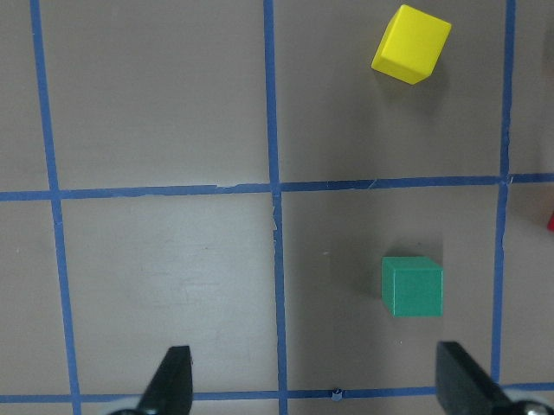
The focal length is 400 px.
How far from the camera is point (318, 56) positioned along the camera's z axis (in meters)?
0.411

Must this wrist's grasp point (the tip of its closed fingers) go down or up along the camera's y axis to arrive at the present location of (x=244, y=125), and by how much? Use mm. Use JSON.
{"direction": "up", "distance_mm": 145}

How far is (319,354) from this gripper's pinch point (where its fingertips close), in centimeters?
31.4

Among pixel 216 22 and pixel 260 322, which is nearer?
pixel 216 22

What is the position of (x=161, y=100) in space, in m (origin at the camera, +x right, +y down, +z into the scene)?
(-0.123, -0.114, 0.420)

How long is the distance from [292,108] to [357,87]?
7.1cm

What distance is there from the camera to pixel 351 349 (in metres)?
0.453

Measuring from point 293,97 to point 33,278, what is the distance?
35.0cm

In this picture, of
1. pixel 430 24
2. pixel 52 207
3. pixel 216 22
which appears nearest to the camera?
pixel 430 24

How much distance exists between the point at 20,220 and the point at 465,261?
488 millimetres

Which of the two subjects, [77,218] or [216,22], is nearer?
[216,22]

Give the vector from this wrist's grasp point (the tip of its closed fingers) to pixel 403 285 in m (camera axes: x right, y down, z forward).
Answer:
(0.108, 0.017, 0.230)

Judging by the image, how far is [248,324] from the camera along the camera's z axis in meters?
0.451

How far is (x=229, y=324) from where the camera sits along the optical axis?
0.451 meters

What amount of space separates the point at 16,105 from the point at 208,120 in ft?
0.667

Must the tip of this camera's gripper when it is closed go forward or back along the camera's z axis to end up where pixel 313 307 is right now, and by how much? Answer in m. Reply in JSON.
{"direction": "forward", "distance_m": 0.287}

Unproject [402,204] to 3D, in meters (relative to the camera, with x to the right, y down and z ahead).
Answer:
(0.131, -0.005, 0.430)

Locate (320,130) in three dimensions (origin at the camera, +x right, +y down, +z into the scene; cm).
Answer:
(4.3, -8.2, 42.1)

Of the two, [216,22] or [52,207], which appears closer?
[216,22]

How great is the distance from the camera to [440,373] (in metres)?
0.141

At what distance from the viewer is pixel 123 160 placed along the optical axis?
429 millimetres

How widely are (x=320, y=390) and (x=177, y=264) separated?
0.217 meters

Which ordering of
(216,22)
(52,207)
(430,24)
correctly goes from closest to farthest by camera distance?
(430,24) → (216,22) → (52,207)

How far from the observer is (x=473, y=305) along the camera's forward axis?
0.443 meters

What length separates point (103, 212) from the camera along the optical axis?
1.432ft

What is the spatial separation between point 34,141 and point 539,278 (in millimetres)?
567

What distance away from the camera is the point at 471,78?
412mm
